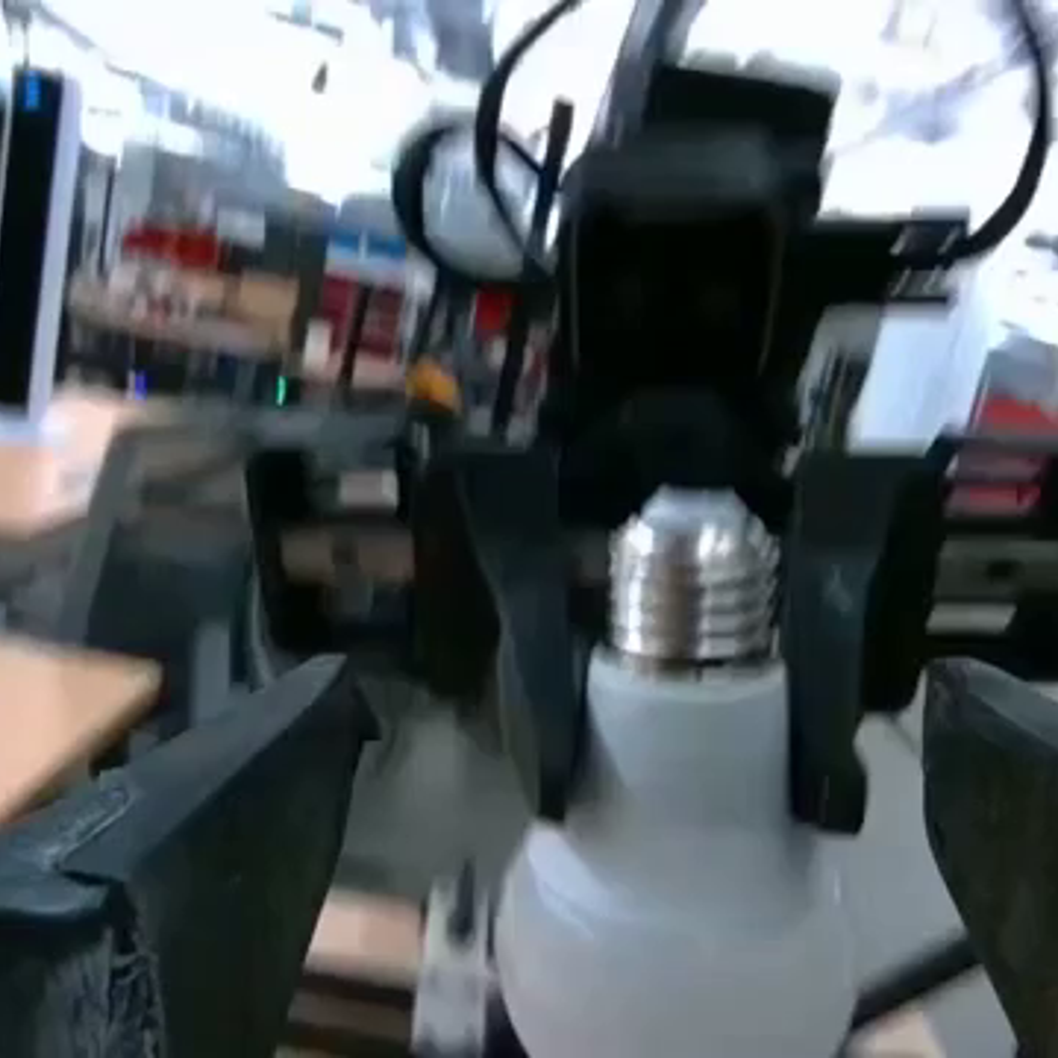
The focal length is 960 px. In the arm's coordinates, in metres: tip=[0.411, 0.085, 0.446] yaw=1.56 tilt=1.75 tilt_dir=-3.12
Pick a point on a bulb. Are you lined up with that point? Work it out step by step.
Bulb: pixel (680, 824)
Going straight down, the gripper lands: below the image
Gap right in the image ≈ 0.013 m
Gap up in the image ≈ 0.019 m
Image right, in the arm's axes = (cos(yaw), sin(yaw)) = (cos(1.56), sin(1.56)) = (0.011, 1.000)
Image up, in the arm's axes = (-sin(yaw), cos(yaw)) = (-1.000, 0.011)
Move = gap right × image right + gap up × image up = 0.013 × (0.011, 1.000) + 0.019 × (-1.000, 0.011) = (-0.019, 0.013) m
New position = tip + move = (0.411, 0.085) + (-0.019, 0.013) = (0.392, 0.098) m
Distance to move = √((-0.019)² + 0.013²) = 0.023 m
Lined up (within 0.02 m)? 0.023 ≥ 0.02, so no
